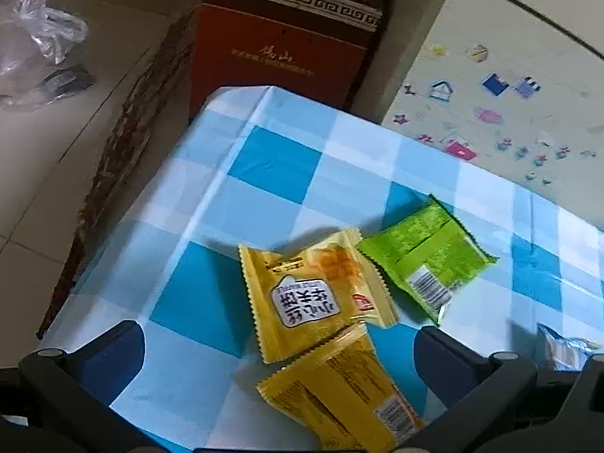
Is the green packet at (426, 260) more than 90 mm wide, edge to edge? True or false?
False
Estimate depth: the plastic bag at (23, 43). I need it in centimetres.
Roughly 53.6 cm from the viewpoint.
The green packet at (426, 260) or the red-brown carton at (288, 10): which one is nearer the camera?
The green packet is nearer.
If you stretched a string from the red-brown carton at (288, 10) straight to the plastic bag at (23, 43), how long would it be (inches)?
Approximately 15.3 in.
